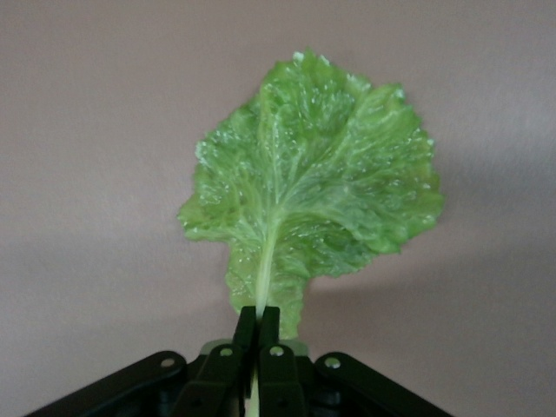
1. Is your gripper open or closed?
Closed, gripping the stem
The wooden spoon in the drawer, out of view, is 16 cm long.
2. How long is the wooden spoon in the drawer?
The wooden spoon is 16 cm long.
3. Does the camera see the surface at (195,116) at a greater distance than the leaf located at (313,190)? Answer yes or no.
Yes.
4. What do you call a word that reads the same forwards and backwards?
A word that reads the same both ways is called a palindrome.
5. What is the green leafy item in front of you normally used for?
It is normally eaten, often in salads or sandwiches.
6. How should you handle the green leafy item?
Hold it gently, because squeezing too hard could crush or tear it.
